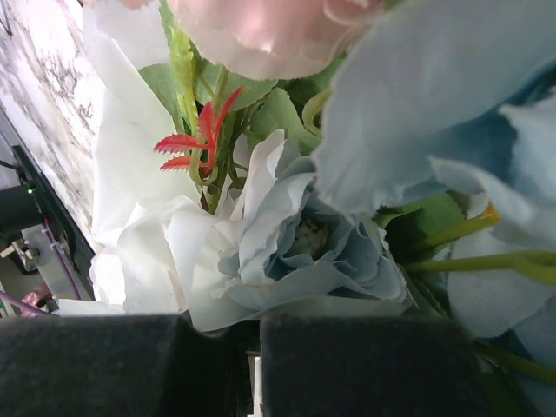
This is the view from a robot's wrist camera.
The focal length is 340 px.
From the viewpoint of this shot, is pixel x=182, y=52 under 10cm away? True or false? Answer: true
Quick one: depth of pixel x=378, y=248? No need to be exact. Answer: 8cm
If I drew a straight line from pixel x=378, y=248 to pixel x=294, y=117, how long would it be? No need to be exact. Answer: 4cm
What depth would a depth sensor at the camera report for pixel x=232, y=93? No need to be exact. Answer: 8cm
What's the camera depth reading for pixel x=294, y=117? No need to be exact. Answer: 8cm
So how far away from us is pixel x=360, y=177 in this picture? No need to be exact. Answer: 5cm
